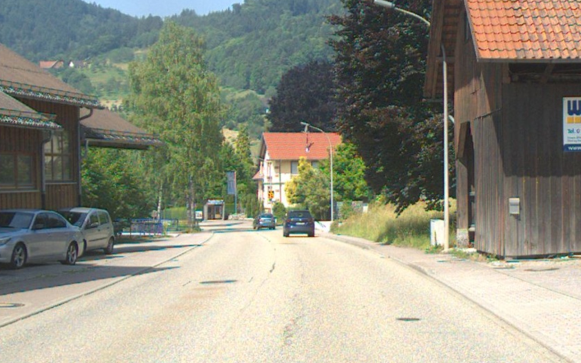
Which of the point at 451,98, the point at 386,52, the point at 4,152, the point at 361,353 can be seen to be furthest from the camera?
the point at 386,52

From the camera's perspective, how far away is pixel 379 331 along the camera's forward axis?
45.1ft

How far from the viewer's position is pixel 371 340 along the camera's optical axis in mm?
12773

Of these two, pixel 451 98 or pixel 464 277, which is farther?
pixel 451 98

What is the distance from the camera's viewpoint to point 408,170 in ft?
135

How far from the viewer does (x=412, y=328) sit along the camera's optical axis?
1404 cm

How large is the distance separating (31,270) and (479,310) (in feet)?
47.6

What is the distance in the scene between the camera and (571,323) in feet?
46.2

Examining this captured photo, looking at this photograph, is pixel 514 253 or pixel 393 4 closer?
pixel 514 253

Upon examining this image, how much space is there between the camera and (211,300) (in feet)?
61.3

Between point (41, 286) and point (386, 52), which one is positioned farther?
point (386, 52)

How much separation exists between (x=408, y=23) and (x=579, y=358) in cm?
3161

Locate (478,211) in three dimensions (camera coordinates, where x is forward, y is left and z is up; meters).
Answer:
(30.21, -5.16, -0.80)

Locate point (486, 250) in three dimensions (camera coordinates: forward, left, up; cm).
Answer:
(2923, -520, -174)

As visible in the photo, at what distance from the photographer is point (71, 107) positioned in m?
42.6

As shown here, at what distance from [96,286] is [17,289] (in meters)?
1.73

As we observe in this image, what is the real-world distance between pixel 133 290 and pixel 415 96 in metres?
21.6

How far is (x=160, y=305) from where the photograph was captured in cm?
1838

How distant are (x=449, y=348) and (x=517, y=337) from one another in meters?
1.46

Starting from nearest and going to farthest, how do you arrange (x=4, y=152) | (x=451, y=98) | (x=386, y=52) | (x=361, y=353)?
(x=361, y=353), (x=4, y=152), (x=451, y=98), (x=386, y=52)

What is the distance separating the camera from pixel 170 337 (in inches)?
524

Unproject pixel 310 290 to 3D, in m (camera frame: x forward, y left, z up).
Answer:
(20.56, -0.37, -1.92)

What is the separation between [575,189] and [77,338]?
1596cm
